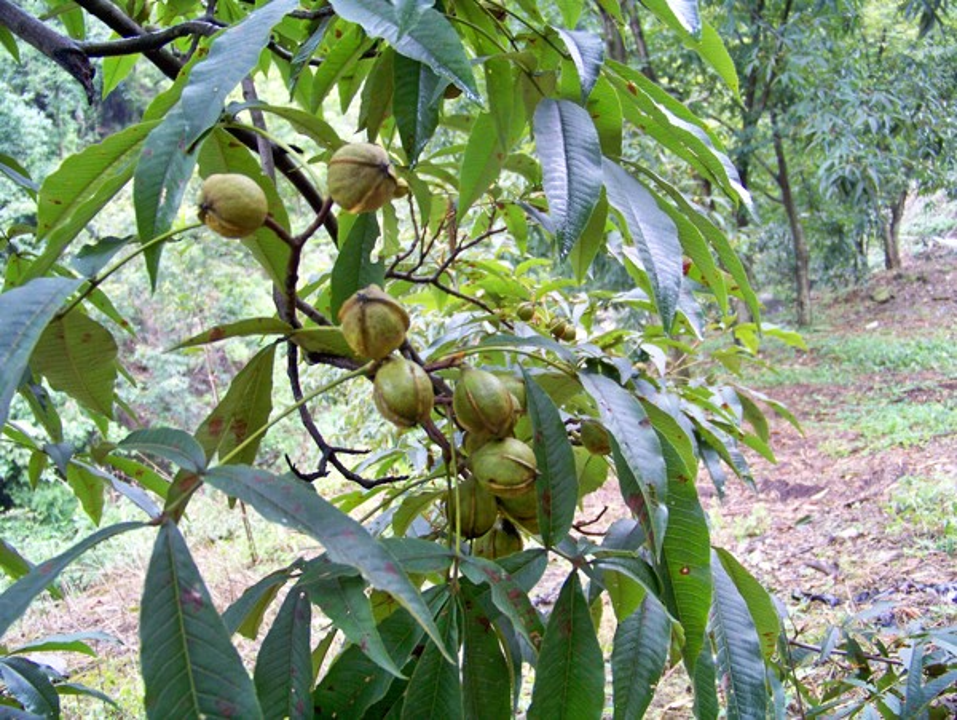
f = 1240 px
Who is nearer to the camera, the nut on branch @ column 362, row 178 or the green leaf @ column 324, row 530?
the green leaf
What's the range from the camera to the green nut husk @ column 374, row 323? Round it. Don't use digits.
sixty centimetres
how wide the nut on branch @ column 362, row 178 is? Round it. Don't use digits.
four centimetres
